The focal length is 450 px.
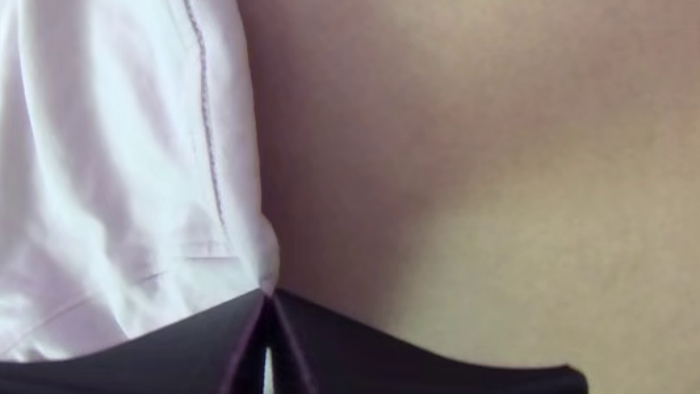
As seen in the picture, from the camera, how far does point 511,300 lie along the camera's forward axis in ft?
0.427

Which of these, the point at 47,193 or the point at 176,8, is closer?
the point at 176,8

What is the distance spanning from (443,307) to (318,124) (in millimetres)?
68

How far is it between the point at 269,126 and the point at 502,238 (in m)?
0.077

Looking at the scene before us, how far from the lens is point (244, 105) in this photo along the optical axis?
4.47 inches

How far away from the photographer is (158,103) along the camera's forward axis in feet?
0.424

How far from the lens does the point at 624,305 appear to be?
0.122 metres

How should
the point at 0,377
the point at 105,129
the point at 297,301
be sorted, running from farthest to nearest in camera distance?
the point at 105,129, the point at 297,301, the point at 0,377

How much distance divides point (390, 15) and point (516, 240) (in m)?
0.074

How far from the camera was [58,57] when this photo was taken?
0.431 feet

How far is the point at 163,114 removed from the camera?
129 millimetres

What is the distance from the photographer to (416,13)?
11.8 centimetres

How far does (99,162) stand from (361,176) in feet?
0.294

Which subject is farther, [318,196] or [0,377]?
[318,196]

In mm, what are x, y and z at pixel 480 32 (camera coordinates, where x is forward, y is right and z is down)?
(116, 37, -45)

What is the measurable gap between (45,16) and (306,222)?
0.400 feet

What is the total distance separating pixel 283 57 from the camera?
0.424 ft

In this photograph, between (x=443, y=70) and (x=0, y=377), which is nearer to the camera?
(x=0, y=377)

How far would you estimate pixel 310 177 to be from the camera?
0.447ft

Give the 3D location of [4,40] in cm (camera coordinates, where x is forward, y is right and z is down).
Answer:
(14.5, -14.7, -6.9)

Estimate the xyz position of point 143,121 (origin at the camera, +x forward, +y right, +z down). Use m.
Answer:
(0.132, -0.065, -0.024)

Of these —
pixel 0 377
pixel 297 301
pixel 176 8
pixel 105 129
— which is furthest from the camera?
pixel 105 129
